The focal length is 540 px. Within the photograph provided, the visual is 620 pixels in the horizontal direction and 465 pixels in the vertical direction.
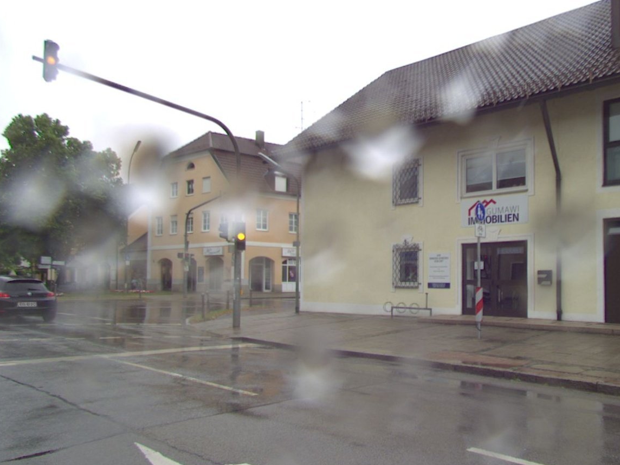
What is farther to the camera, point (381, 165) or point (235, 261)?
point (235, 261)

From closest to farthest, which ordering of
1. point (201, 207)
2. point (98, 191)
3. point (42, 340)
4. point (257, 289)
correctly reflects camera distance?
point (42, 340)
point (98, 191)
point (201, 207)
point (257, 289)

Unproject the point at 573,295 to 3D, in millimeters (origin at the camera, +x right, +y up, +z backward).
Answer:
(6833, -1568, -13402)

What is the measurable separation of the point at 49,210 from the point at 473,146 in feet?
112

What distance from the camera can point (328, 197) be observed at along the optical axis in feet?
67.8

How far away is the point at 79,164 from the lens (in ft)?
140

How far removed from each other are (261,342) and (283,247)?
1252 inches

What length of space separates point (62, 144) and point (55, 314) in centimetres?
3145

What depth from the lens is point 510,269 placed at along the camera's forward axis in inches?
783

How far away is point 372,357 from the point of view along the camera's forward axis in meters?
18.5

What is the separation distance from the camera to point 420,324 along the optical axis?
50.6 feet

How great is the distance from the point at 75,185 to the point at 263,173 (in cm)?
1401

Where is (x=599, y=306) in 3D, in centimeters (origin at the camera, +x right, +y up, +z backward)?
(729, -181, -1293)

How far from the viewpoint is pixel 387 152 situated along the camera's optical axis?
18561 millimetres

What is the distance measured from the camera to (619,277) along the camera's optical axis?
12651 mm

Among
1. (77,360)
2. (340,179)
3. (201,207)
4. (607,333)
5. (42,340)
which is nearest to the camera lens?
(77,360)

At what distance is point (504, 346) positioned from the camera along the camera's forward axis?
10992mm

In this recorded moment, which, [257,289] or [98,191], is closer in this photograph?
[98,191]

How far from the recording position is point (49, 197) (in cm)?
4057

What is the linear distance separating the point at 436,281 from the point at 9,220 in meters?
34.6

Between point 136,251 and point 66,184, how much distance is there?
12.9 metres

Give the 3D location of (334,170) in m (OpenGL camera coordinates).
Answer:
(0.95, 2.24, -20.49)

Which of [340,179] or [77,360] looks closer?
[77,360]
